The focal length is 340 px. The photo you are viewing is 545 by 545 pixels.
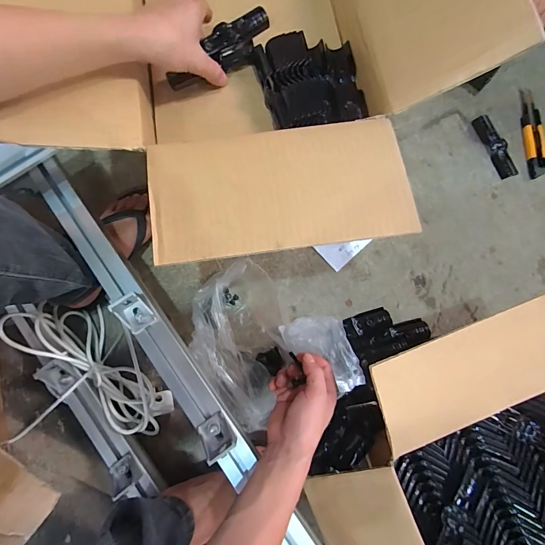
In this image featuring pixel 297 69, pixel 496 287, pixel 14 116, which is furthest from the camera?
pixel 496 287

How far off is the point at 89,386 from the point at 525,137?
0.908 m

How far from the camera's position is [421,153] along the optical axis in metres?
0.687

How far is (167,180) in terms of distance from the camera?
1.112 ft

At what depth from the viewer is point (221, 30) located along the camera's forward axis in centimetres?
45.0

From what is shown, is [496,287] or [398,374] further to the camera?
[496,287]

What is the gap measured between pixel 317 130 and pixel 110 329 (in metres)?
0.471

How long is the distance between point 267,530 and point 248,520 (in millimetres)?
20

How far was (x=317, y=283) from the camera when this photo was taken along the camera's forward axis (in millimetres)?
610

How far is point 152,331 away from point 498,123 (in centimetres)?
75.4

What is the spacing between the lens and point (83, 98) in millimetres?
349

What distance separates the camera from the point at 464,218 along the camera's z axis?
2.125ft

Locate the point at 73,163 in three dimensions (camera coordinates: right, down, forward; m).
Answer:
(-0.393, -0.215, 0.648)

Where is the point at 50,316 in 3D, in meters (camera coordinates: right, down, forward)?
(-0.368, 0.073, 0.541)

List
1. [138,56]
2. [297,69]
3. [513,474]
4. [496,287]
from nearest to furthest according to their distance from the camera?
[138,56] → [297,69] → [513,474] → [496,287]

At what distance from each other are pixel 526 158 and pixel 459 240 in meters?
0.216

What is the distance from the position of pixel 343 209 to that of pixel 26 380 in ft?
1.931

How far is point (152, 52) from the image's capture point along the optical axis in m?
0.352

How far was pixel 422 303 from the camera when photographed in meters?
0.605

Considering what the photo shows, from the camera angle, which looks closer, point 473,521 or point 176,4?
point 176,4

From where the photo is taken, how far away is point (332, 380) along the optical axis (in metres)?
0.434

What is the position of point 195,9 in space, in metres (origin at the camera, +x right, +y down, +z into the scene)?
(-0.089, -0.302, 0.386)
